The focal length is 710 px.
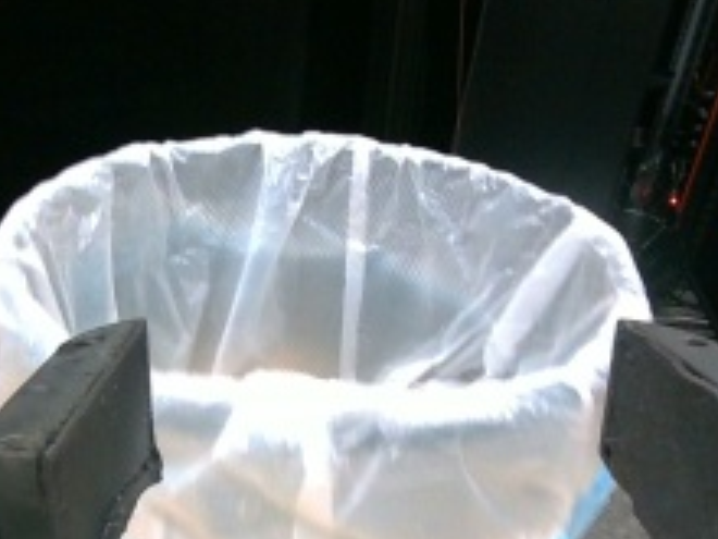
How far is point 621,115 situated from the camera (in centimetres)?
154.4

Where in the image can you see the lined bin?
(311, 416)

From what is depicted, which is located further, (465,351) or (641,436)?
(465,351)

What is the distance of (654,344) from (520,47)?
60.06 inches

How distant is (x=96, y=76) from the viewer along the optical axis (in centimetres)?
118.9

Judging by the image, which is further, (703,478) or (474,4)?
(474,4)

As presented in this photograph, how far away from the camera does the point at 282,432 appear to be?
0.166 metres

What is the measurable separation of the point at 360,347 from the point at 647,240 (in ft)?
5.847

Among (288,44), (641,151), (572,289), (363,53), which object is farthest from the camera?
(641,151)

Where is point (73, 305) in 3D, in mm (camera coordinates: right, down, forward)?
(-115, 14, 277)

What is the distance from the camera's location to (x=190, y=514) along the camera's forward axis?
174 mm

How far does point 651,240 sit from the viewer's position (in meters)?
1.997

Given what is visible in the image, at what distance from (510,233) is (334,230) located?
9.5cm

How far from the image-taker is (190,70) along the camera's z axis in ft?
4.296

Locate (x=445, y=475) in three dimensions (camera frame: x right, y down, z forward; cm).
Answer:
(2.2, 5.3, 18.1)

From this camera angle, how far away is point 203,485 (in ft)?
0.556

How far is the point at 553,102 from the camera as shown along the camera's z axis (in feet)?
5.079

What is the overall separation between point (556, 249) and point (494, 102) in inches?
52.12
